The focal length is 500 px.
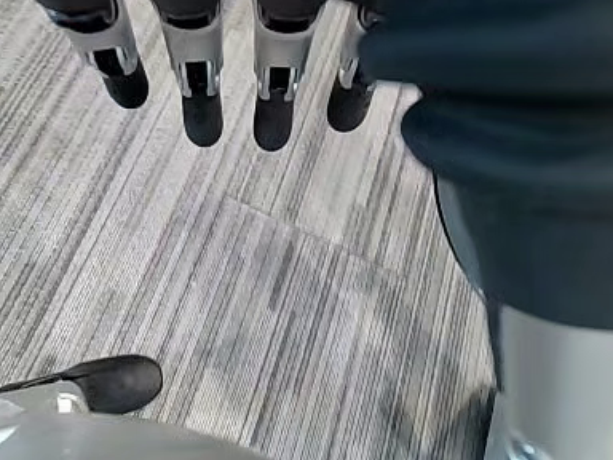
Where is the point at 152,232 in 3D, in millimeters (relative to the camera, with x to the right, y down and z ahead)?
(-193, 3, 610)

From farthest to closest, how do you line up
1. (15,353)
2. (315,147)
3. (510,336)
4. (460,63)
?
(315,147) → (15,353) → (510,336) → (460,63)

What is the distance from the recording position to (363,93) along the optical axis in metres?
0.209

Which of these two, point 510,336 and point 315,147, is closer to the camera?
point 510,336

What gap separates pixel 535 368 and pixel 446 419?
66.6 centimetres

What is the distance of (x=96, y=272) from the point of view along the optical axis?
0.573 meters

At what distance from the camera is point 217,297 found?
2.022 feet

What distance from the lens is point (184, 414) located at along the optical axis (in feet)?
1.859

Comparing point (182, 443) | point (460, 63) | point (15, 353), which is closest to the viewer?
point (460, 63)

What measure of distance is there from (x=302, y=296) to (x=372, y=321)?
10.4cm

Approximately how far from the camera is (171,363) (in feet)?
1.887

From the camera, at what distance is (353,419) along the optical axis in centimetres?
63.6

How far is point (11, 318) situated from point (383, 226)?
0.494 metres

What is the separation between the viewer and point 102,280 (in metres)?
0.573

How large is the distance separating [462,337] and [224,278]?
1.150 feet

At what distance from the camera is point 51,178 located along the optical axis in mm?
585

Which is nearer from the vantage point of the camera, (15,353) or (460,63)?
(460,63)

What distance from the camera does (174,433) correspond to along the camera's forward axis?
24.3cm

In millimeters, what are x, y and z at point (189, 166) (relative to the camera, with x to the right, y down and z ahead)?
(-156, -83, 652)

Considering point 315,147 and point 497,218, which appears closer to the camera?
point 497,218

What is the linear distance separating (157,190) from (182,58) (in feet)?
1.653

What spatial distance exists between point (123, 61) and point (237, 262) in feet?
1.666

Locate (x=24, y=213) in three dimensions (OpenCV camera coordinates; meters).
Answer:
(-0.331, -0.020, 0.563)
